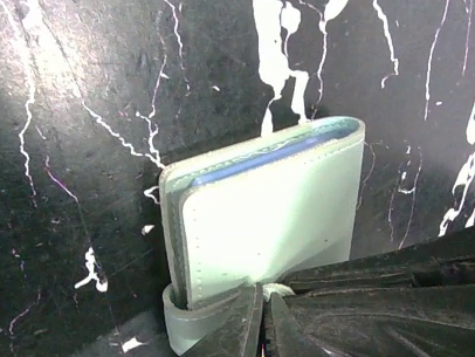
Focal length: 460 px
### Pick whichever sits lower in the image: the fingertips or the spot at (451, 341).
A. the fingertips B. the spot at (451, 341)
B.

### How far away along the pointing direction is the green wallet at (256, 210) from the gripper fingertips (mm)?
12 mm

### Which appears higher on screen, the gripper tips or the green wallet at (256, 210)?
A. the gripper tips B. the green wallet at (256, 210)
B.

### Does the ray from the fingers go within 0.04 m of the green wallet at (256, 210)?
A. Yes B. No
A.

